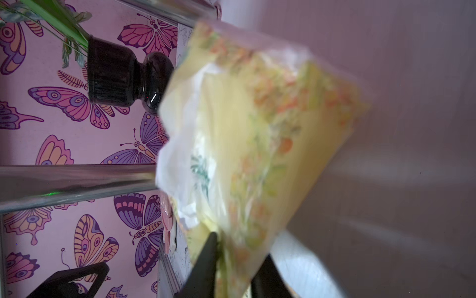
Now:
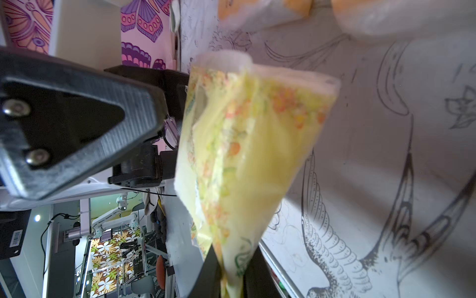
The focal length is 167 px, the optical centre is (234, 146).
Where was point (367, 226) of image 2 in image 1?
out of view
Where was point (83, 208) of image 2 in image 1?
out of view
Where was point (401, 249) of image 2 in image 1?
out of view
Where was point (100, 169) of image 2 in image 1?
moved
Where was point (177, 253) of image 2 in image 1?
out of view
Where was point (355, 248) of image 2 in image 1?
out of view
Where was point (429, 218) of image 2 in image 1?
out of view
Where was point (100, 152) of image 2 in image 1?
moved
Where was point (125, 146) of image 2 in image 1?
moved
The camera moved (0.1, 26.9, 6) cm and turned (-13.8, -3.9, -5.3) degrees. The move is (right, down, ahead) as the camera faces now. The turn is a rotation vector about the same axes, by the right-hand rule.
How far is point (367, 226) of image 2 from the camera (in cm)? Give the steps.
Same point in image 1: out of view, so can't triangulate
Depth ≈ 10.8 cm
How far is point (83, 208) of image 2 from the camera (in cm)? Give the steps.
Same point in image 1: out of view, so can't triangulate
Depth ≈ 69.8 cm
